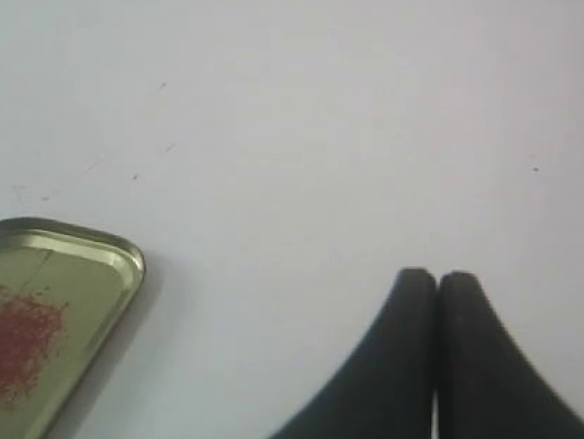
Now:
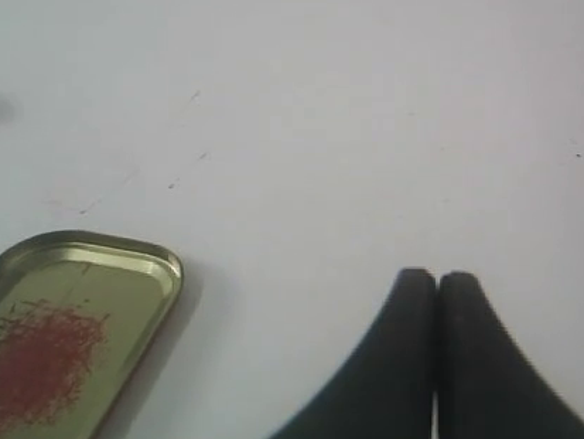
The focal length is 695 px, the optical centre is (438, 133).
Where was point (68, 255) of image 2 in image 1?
[29, 242]
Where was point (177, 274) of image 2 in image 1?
[138, 266]
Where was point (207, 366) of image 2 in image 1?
[165, 359]
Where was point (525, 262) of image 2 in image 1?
[479, 271]
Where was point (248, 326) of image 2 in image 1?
[207, 321]
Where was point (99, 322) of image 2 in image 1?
[59, 310]
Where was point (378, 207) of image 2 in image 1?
[340, 209]
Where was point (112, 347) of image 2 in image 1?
[71, 336]
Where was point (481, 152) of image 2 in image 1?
[443, 160]
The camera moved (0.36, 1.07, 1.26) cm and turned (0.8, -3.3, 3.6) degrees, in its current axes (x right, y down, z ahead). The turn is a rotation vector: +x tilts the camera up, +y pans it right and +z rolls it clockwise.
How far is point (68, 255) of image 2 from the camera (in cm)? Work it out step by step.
In image 1: (29, 242)
Lens distortion: small
With the camera's turn undone = (29, 242) rotated by (-0.8, 3.3, -3.6) degrees = (88, 272)
Disparity in x = 88 - 68 = 20 px
Pixels from centre = 88 - 438 = -350 px
Depth = (focal length * move right - pixels from centre * move ahead) / disparity = (695 * 0.36 - (-350) * 1.26) / 20 = (250.2 - (-441)) / 20 = 691.2 / 20 = 34.6 cm
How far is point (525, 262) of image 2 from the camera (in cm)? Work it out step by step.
In image 1: (479, 271)
Lens distortion: small
With the camera's turn undone = (479, 271) rotated by (-0.8, 3.3, -3.6) degrees = (528, 278)
Disparity in y = 278 - 262 = 16 px
Pixels from centre = 278 - 133 = 145 px
Depth = (focal length * move down - pixels from centre * move ahead) / disparity = (695 * 1.07 - 145 * 1.26) / 16 = (743.65 - 182.7) / 16 = 560.95 / 16 = 35.1 cm
